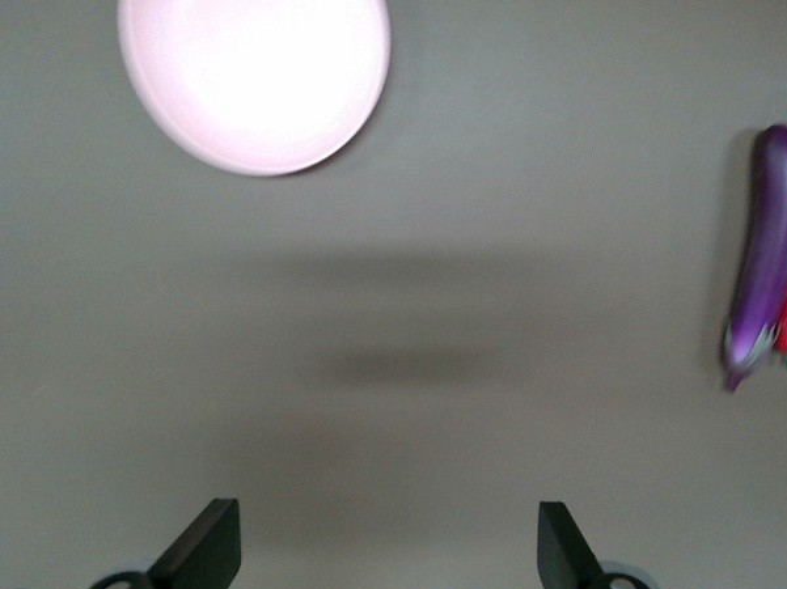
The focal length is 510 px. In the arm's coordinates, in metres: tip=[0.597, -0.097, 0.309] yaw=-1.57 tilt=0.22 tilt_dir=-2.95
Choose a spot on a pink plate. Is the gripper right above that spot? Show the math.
Pink plate: at (259, 85)
Where the gripper would land: (396, 286)
Error right in the image ≈ -0.104 m
Error up in the image ≈ 0.171 m
Image right, in the arm's axes = (cos(yaw), sin(yaw)) = (cos(-1.57), sin(-1.57)) = (0.001, -1.000)
Image up, in the arm's axes = (-sin(yaw), cos(yaw)) = (1.000, 0.001)
Move = error right × image right + error up × image up = -0.104 × (0.001, -1.000) + 0.171 × (1.000, 0.001) = (0.171, 0.104) m
Target = tip + move = (0.597, -0.097) + (0.171, 0.104) = (0.768, 0.007) m
Distance to move = √(0.171² + 0.104²) = 0.200 m
Lined up (within 0.02 m)? 0.200 ≥ 0.02, so no
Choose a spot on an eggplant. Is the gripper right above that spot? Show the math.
Eggplant: at (781, 195)
Where the gripper would land: (396, 286)
Error right in the image ≈ 0.334 m
Error up in the image ≈ 0.075 m
Image right, in the arm's axes = (cos(yaw), sin(yaw)) = (cos(-1.57), sin(-1.57)) = (0.001, -1.000)
Image up, in the arm's axes = (-sin(yaw), cos(yaw)) = (1.000, 0.001)
Move = error right × image right + error up × image up = 0.334 × (0.001, -1.000) + 0.075 × (1.000, 0.001) = (0.075, -0.334) m
Target = tip + move = (0.597, -0.097) + (0.075, -0.334) = (0.672, -0.431) m
Distance to move = √(0.075² + (-0.334)²) = 0.342 m
Lined up (within 0.02 m)? 0.342 ≥ 0.02, so no
